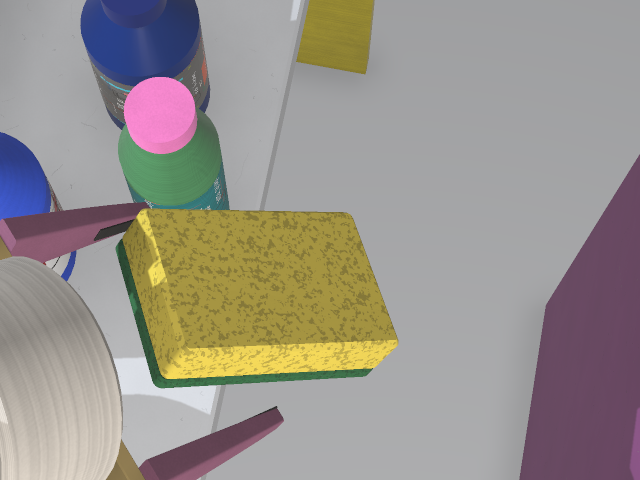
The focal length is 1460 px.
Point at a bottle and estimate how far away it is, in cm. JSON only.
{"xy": [171, 149], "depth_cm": 61.8}
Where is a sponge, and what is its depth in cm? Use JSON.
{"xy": [253, 296], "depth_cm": 54.0}
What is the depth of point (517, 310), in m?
1.517
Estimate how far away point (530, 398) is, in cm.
149.0
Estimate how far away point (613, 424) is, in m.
0.990
